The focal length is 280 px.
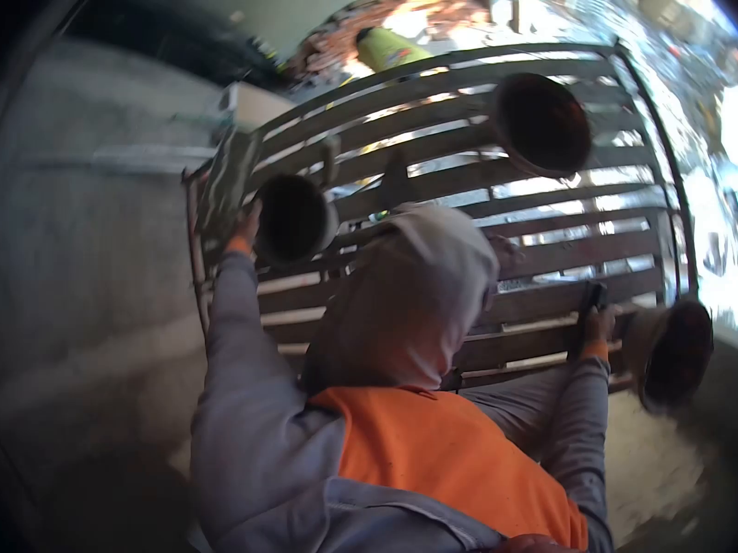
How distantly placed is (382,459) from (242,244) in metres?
0.468

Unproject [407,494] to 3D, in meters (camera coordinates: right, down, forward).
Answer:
(0.023, 0.140, 0.141)

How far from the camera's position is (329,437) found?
0.184 metres

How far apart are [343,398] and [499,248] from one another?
21.15 inches

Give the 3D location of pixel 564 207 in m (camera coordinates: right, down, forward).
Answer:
(0.471, -0.171, 0.554)

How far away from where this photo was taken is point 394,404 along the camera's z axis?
0.769 feet

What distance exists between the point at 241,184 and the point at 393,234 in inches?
32.09

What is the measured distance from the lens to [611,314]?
1.469 ft

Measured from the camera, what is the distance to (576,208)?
0.544 m

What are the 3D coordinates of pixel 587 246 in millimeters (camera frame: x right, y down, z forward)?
(531, -79, 537)

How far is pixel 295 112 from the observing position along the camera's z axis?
800 millimetres

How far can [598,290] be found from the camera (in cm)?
50.3

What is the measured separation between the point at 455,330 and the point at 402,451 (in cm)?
11.2

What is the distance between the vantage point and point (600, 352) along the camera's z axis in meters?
0.382

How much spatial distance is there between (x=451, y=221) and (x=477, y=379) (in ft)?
1.813

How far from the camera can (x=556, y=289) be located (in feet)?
1.866

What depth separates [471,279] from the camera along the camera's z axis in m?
0.221

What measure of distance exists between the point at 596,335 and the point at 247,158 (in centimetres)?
109.3
